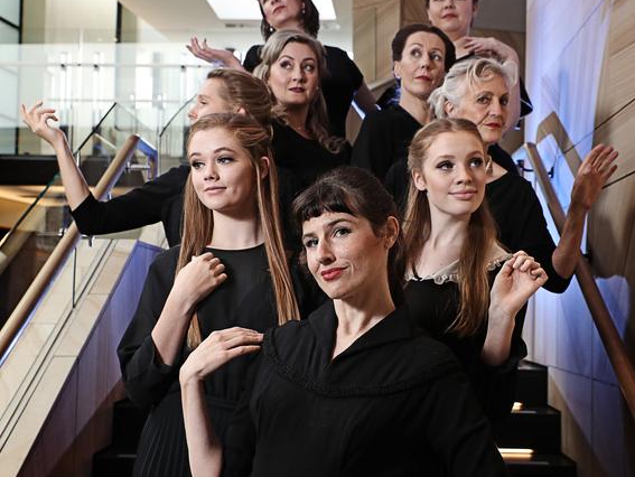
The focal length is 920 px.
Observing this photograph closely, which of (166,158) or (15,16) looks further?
(15,16)

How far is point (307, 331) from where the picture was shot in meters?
1.77

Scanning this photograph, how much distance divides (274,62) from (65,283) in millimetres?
1798

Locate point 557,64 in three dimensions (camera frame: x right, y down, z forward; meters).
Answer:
(1.32, -0.96, 5.06)

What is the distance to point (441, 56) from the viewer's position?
346cm

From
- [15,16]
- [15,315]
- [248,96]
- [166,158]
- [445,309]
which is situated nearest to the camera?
[445,309]

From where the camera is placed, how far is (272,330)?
5.90 ft

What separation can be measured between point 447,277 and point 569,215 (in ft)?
3.05

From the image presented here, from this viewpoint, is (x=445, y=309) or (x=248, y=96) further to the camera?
(x=248, y=96)

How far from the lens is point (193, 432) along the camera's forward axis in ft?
5.79

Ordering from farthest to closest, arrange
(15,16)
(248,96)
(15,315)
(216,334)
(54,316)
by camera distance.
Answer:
(15,16) → (54,316) → (15,315) → (248,96) → (216,334)

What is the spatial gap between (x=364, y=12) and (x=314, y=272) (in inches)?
250

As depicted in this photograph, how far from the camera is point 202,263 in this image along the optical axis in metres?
2.05

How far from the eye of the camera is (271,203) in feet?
7.23

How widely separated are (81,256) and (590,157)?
262 centimetres

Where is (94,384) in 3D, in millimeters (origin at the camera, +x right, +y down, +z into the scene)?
(-1020, 669, 4228)

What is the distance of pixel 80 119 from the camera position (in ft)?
36.0

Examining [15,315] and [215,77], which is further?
[15,315]

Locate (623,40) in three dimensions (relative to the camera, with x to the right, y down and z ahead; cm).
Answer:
(121, -78, 364)

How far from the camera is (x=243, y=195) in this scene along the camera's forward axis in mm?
2177

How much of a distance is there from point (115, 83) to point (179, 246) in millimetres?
9231

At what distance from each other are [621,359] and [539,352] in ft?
7.36

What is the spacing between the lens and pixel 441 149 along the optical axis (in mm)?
2234
